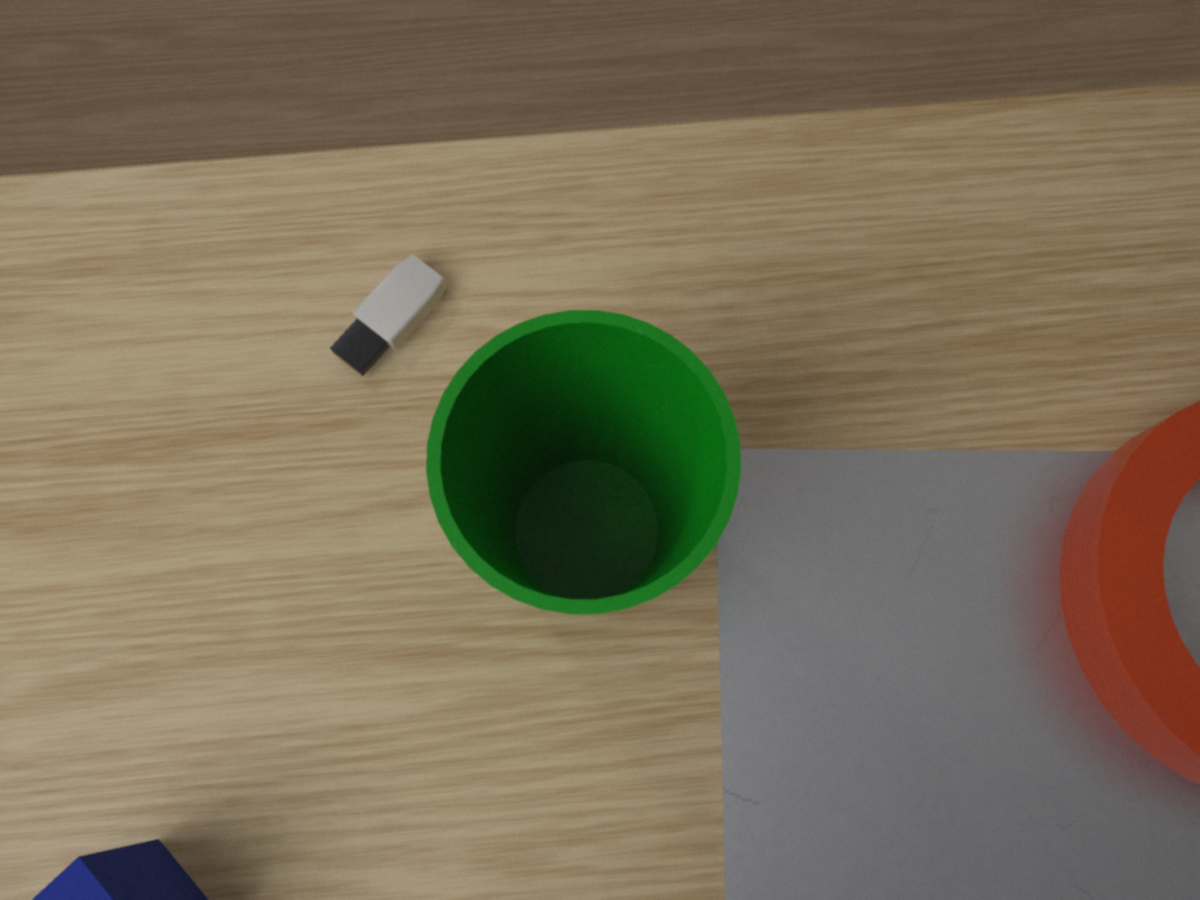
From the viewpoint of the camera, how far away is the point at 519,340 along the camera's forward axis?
23.3cm

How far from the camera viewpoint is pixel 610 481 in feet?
1.01

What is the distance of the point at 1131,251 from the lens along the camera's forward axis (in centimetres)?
33.0

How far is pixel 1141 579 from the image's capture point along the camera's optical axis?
0.28m

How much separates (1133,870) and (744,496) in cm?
14.1

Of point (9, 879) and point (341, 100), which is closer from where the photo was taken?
point (9, 879)

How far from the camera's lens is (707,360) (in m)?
0.32

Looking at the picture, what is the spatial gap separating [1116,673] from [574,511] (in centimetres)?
14.9

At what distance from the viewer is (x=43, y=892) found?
0.24 metres

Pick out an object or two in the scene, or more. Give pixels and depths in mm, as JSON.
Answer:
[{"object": "USB stick", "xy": [389, 314], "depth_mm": 315}]

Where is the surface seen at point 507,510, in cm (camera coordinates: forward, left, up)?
(29.2, 2.5, -1.6)

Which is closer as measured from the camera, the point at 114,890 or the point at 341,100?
the point at 114,890

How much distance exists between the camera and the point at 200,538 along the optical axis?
30.6 centimetres

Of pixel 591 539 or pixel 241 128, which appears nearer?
pixel 591 539

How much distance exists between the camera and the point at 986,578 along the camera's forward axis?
0.995 ft

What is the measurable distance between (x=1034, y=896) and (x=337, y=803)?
185mm

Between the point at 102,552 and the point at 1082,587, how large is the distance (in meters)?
0.27

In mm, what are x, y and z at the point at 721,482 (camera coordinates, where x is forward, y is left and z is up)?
(228, -26, -7)
